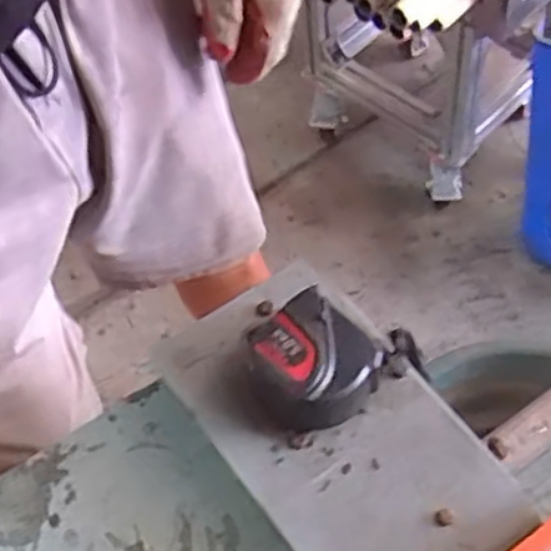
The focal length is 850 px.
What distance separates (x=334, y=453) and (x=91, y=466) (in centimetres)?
13.8

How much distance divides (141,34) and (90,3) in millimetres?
47

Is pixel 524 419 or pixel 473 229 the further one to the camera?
pixel 473 229

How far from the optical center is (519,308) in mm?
1391

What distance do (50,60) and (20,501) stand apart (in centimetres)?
29.1

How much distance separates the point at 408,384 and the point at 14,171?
12.47 inches

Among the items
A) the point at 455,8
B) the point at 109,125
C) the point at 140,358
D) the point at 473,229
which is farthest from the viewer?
the point at 473,229

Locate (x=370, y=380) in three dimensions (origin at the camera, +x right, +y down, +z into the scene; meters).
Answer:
(0.049, 0.054, 0.433)

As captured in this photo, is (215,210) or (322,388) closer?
(322,388)

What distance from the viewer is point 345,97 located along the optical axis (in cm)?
147.7

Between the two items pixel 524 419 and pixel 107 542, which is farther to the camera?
pixel 524 419

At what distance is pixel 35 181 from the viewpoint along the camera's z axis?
0.62 m

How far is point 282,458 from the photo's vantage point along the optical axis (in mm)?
427

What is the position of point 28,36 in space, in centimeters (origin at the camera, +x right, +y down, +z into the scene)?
(-15.1, -14.6, 57.7)

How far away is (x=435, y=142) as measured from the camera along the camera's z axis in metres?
1.38

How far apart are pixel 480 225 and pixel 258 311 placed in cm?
117.5

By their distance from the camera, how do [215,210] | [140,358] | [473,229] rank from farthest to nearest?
[473,229] → [140,358] → [215,210]

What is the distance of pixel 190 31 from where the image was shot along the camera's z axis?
717mm

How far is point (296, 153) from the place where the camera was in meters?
1.51

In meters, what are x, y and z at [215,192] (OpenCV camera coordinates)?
(-0.051, -0.070, 0.773)

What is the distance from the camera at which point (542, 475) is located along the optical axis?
0.50m

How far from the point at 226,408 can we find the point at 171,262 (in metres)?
0.39

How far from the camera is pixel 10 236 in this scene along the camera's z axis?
628 millimetres
